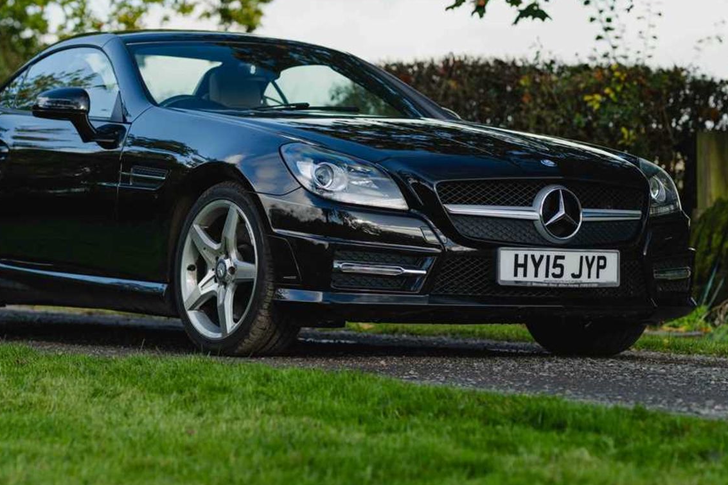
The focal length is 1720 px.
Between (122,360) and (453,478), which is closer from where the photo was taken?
(453,478)

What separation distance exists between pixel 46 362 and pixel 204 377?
1036 millimetres

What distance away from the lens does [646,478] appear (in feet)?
14.3

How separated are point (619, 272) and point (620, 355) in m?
0.83

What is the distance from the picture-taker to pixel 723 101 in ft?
43.9

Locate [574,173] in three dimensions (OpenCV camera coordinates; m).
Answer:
(0.90, -0.30, 7.42)

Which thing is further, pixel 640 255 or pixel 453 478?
pixel 640 255

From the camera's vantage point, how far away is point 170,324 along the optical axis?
36.1 ft

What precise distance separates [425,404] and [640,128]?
8.00 m

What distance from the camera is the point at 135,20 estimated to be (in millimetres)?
19579

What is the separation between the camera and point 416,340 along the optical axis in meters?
9.52

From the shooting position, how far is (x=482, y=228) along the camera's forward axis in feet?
23.5

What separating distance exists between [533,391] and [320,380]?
29.5 inches

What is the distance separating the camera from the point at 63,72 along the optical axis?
29.1 feet

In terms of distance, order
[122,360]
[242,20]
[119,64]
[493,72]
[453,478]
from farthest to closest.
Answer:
[242,20]
[493,72]
[119,64]
[122,360]
[453,478]

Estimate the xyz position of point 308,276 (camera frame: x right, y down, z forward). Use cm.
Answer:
(-23, 14, 706)

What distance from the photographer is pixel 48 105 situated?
8033 mm

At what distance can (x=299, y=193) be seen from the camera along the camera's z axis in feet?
23.2

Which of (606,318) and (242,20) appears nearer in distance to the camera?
(606,318)

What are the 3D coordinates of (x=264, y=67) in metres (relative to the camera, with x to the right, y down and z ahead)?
(-0.49, -0.85, 8.38)

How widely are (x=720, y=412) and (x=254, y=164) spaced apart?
98.5 inches

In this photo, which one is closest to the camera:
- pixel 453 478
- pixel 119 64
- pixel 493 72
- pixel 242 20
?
pixel 453 478

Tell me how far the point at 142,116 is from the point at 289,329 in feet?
4.54
